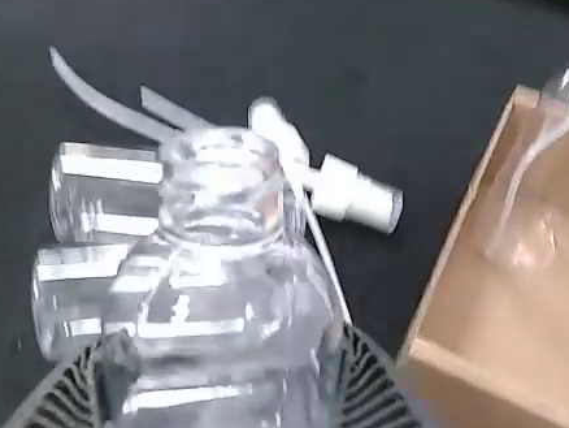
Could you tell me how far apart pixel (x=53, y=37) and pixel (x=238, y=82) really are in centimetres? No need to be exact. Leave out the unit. 12
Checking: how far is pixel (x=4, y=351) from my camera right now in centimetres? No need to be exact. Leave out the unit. 24
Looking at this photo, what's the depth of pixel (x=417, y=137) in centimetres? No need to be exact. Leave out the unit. 32
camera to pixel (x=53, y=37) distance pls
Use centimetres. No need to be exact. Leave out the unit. 36
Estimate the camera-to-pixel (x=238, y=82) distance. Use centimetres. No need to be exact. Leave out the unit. 34
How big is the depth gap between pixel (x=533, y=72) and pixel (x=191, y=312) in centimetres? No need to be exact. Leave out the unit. 25
